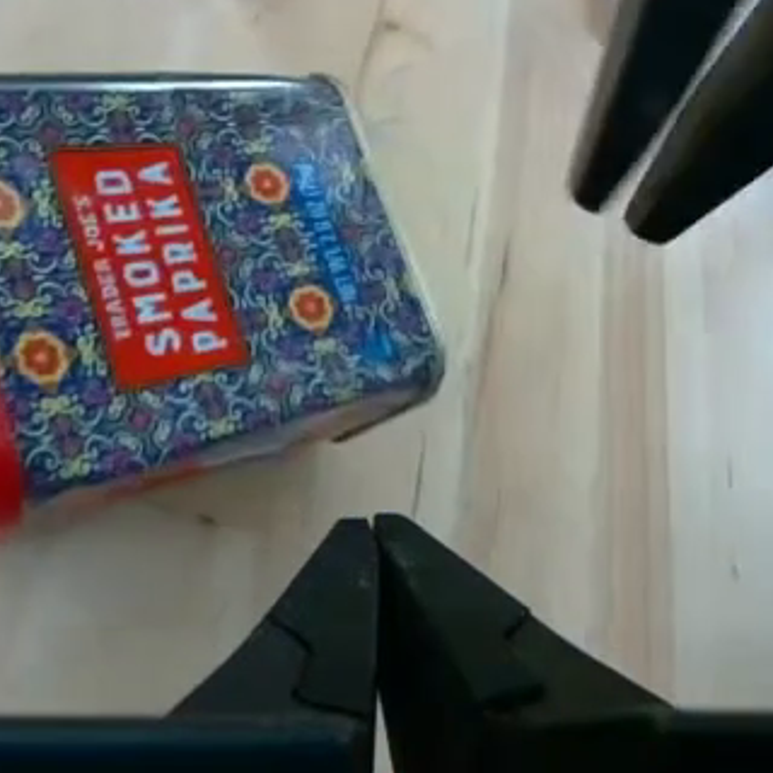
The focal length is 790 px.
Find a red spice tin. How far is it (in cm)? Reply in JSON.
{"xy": [153, 315], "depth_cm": 11.2}
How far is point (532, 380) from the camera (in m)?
0.207
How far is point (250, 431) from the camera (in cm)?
11.6
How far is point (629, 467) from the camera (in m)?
0.215
